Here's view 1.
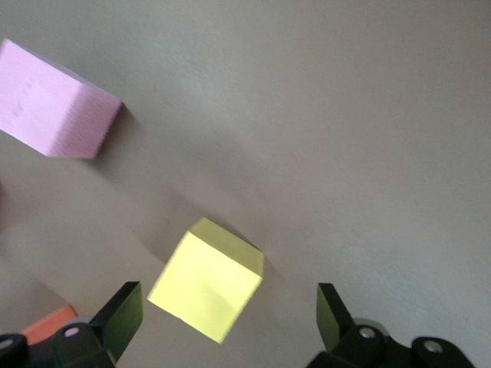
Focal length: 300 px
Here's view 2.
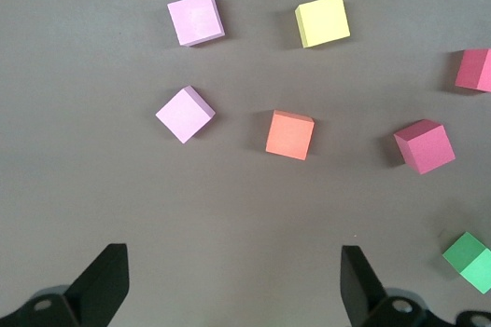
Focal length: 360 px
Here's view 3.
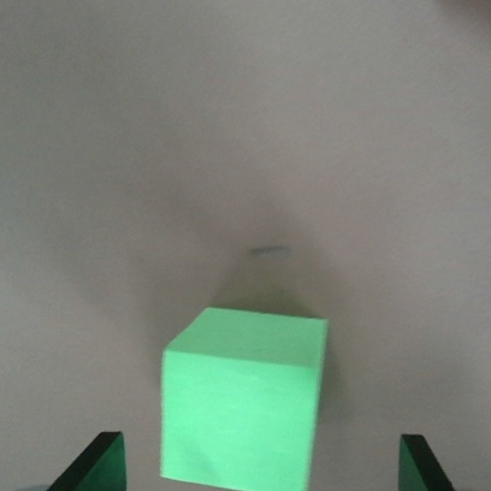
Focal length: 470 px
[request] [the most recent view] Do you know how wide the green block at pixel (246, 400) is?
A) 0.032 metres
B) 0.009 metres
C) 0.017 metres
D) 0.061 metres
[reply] D
